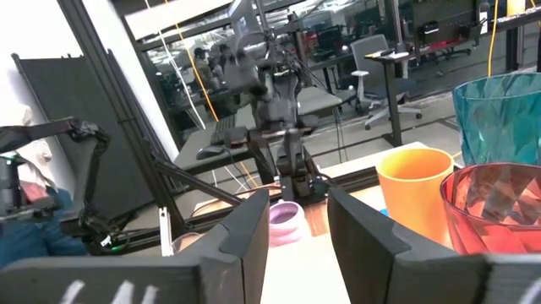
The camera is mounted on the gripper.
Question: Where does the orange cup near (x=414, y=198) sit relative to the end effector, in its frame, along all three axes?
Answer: Estimate: 13.1 cm right, 8.7 cm down and 14.8 cm forward.

